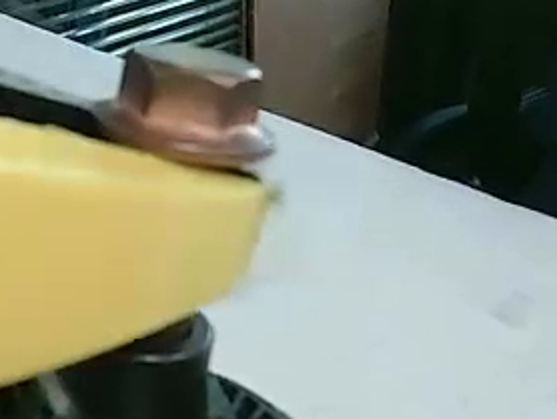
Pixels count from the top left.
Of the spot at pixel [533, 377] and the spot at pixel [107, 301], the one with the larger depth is the spot at pixel [533, 377].
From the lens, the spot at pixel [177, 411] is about 4.4 in away.
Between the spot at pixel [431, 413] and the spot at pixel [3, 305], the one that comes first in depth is the spot at pixel [3, 305].
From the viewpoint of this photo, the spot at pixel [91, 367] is 4.2 in away.
